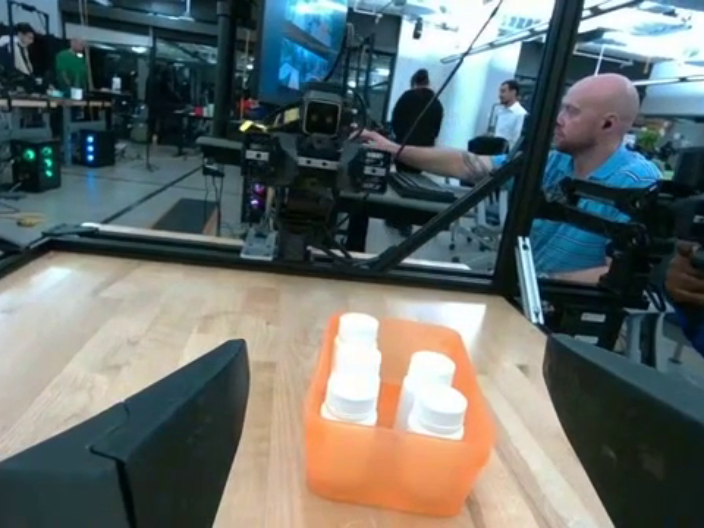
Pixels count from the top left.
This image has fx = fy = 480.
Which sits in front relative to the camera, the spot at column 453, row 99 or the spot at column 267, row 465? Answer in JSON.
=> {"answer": "spot at column 267, row 465"}
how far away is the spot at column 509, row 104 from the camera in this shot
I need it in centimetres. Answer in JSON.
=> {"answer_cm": 430.7}
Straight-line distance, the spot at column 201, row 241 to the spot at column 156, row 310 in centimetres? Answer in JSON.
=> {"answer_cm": 24.5}
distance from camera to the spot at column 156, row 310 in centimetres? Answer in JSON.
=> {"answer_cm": 56.3}
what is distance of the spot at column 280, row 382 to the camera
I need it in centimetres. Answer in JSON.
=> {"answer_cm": 45.4}
